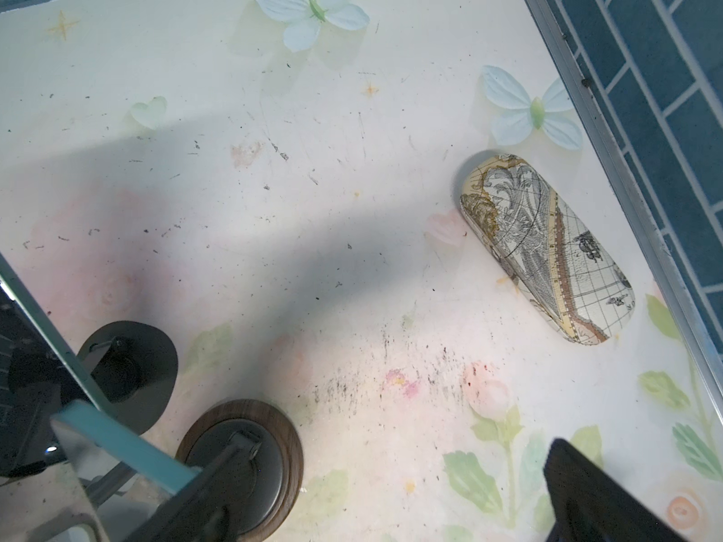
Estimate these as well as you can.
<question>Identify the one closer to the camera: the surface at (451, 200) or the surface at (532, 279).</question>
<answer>surface at (532, 279)</answer>
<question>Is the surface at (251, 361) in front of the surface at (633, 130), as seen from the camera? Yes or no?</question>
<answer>yes</answer>
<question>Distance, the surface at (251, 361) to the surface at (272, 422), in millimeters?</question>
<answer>48</answer>
